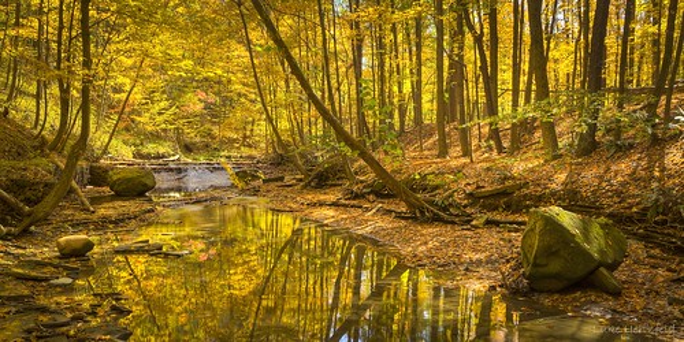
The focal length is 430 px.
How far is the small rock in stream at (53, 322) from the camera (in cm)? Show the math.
Edge pixels: (39, 323), (71, 319)
Physical size ≈ 35.3 cm
Size in the image = √((71 - 39)² + (323 - 319)²) = 32 px
Depth = focal length × physical size / size in the image = 430 × 35.3 / 32 = 474.3 cm
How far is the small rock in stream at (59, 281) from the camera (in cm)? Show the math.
Edge pixels: (48, 281), (74, 281)
Physical size ≈ 37.1 cm
Size in the image = 74 - 48 = 26 px
Depth = focal length × physical size / size in the image = 430 × 37.1 / 26 = 613.6 cm
